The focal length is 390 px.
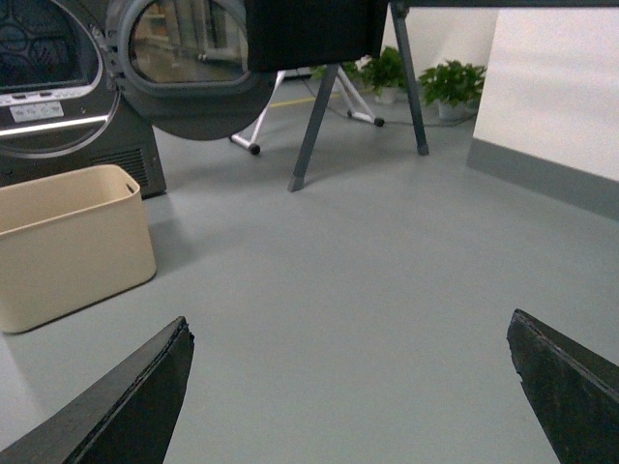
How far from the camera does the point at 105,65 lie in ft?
3.526

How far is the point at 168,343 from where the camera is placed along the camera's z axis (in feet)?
0.284

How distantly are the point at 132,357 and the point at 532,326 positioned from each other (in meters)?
0.091

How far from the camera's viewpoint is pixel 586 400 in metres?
0.075

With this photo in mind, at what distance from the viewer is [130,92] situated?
44.21 inches

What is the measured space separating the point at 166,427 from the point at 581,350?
0.091m

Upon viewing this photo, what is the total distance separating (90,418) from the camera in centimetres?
6.6

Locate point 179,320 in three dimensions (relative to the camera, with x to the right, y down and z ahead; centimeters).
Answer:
(-3.4, 2.2, 10.1)

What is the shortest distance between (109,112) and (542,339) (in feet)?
4.343

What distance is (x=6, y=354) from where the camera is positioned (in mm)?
789

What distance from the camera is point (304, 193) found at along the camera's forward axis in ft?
4.567

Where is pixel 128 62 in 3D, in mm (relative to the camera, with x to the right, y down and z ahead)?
(-510, -491, 1072)

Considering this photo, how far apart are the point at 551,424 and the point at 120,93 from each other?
52.12 inches

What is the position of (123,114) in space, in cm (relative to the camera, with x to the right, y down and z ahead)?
(-57.7, -37.9, 118.3)

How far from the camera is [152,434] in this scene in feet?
0.262

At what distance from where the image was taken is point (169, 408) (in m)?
0.087
